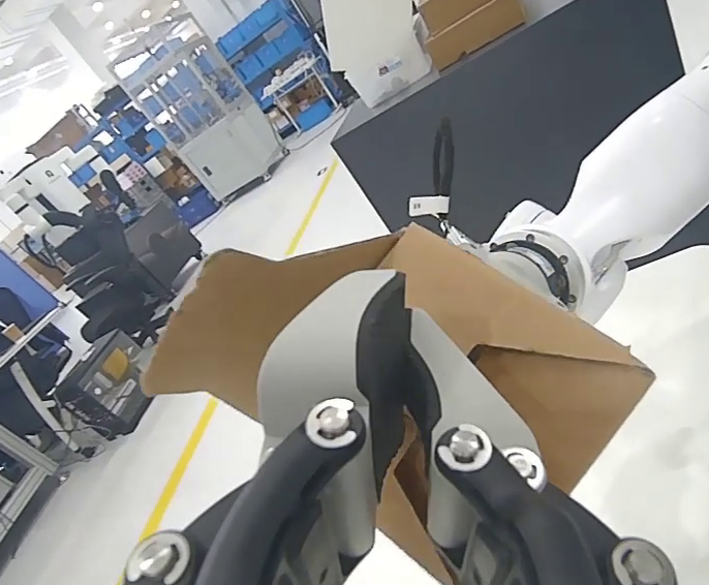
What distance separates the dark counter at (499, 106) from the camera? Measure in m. roughly 1.05 meters
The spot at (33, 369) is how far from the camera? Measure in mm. roughly 3006 millimeters
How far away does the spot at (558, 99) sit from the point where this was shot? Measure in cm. roughly 102 centimeters
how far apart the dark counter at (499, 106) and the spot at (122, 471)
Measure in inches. roughly 99 inches
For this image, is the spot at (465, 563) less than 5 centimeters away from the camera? no
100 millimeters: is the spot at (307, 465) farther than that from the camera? no
